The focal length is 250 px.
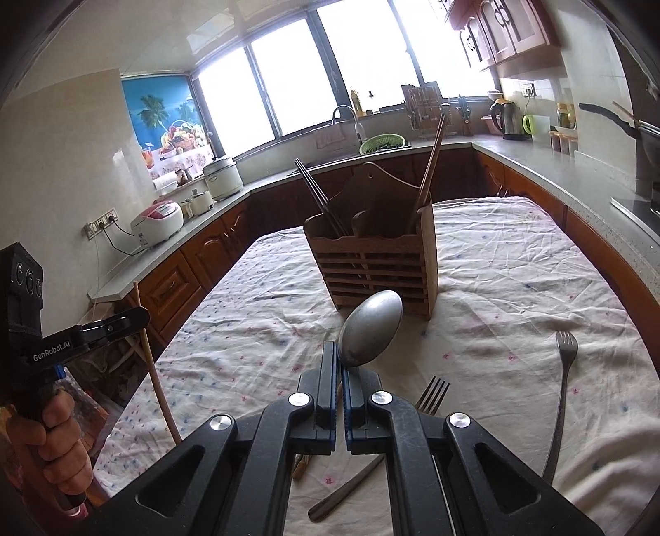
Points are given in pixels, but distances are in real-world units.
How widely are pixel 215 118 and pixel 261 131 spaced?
58.2 centimetres

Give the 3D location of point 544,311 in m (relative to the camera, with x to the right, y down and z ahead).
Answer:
(0.261, 0.036, 0.236)

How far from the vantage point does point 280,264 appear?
556 mm

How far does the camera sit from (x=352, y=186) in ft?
1.027

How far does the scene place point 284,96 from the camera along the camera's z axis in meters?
1.777

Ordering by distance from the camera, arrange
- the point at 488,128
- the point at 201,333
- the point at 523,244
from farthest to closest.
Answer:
1. the point at 488,128
2. the point at 201,333
3. the point at 523,244

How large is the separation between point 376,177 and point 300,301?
22.9 cm

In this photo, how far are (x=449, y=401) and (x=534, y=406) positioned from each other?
0.089 m

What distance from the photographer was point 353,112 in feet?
5.004

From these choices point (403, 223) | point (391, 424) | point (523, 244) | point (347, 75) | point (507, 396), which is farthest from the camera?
point (347, 75)

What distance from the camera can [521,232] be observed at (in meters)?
0.382

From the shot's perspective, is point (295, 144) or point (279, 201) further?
point (295, 144)

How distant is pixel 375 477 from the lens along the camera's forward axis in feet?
0.550

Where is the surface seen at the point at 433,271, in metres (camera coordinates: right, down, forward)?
(0.122, -0.014, 0.299)

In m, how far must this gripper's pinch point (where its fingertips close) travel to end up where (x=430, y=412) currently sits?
0.142

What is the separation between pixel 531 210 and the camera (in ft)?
1.406

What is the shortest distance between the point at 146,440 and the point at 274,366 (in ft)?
0.785

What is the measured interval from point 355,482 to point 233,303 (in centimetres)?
40.3

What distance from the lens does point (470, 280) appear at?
0.331m

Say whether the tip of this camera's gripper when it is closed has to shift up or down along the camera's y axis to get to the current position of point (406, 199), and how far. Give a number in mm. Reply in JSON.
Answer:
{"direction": "up", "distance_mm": 137}

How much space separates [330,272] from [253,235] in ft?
4.634

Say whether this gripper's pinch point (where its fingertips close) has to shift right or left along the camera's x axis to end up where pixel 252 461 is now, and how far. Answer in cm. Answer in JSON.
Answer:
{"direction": "left", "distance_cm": 2.2}

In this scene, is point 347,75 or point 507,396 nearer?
point 507,396

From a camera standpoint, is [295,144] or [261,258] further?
[295,144]

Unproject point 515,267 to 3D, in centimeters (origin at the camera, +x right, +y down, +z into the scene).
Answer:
(27.6, -2.4, 31.7)

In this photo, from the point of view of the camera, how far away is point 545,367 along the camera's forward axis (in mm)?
185

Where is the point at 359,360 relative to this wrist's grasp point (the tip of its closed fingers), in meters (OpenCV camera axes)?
(0.009, -0.006, -0.030)
